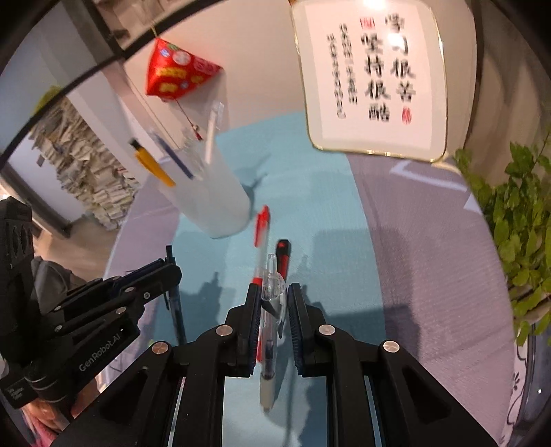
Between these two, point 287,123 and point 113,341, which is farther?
point 287,123

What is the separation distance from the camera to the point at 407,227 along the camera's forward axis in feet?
0.604

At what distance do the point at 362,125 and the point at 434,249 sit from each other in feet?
0.567

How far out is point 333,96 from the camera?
224 millimetres

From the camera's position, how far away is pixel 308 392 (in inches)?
5.40

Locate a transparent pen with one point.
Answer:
[272, 309]

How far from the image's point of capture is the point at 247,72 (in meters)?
0.448

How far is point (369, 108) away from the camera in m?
0.212

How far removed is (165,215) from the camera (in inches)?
12.53

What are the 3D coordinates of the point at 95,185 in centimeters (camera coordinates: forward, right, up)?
(93.3, -109.3, 30.3)

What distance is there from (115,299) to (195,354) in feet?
0.255

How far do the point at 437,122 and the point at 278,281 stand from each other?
265 millimetres

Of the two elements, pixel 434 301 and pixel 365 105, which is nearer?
pixel 434 301

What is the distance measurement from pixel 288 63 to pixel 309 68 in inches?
12.12

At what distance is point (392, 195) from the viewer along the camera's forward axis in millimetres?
208

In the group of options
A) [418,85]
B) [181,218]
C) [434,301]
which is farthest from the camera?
[181,218]

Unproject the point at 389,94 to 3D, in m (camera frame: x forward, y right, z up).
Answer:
(0.188, 0.141, 0.172)

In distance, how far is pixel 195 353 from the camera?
0.207ft
